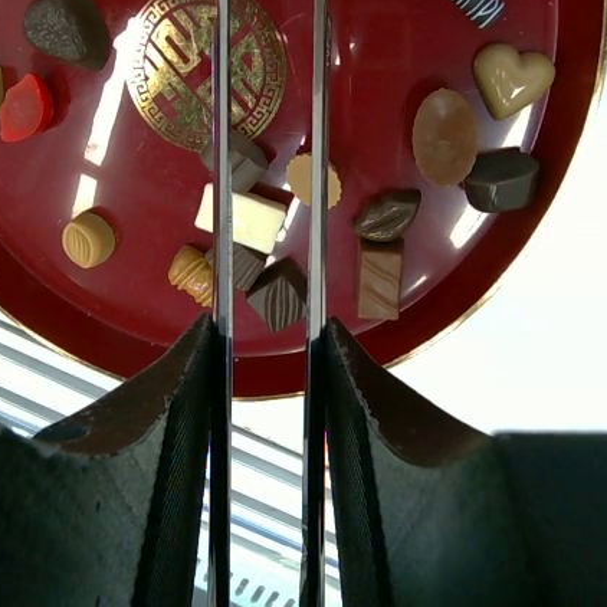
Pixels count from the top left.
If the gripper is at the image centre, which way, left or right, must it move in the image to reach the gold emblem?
left

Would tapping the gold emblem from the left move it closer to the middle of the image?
yes

